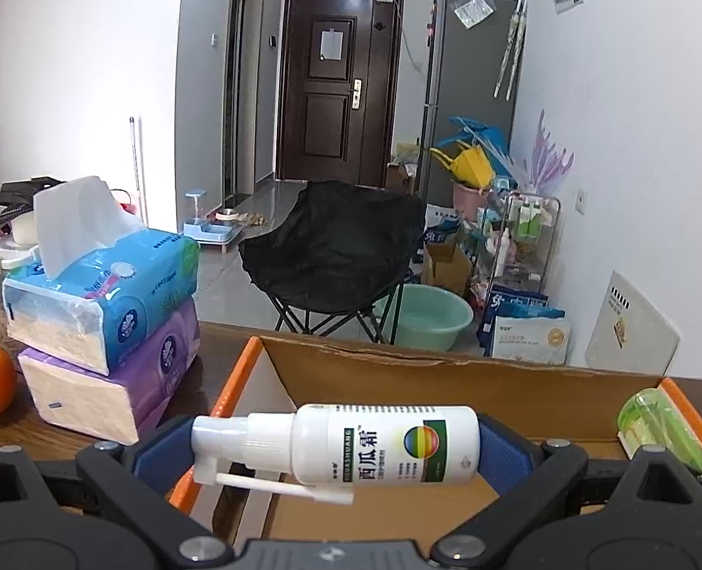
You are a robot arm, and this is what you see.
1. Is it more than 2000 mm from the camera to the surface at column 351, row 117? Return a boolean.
True
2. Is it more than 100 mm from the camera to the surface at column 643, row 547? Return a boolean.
False
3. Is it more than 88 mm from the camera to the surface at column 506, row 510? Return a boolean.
False
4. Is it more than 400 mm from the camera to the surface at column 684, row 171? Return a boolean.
True
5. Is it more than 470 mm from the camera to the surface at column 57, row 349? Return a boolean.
False
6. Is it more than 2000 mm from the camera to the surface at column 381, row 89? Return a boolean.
True
